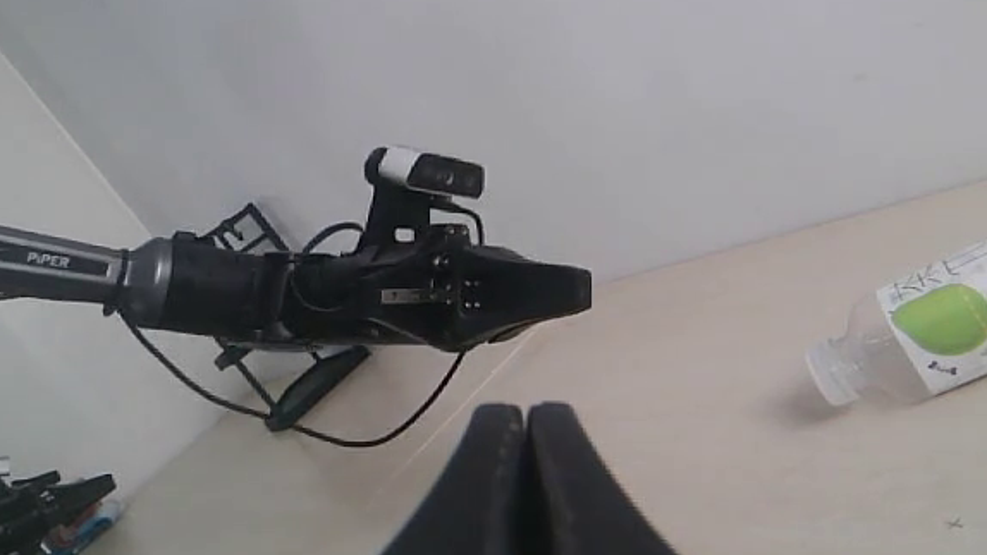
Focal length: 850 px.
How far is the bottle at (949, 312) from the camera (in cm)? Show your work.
Actual size ≈ 7.0 cm
Edges: (928, 266), (979, 377)
Size in pixels = sqrt((979 - 928)^2 + (377 - 266)^2) = 122 px
Depth = focal length * actual size / size in pixels = 850 * 7.0 / 122 = 48.8 cm
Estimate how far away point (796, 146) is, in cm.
82.6
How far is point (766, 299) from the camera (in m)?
0.788
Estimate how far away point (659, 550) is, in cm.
8.0
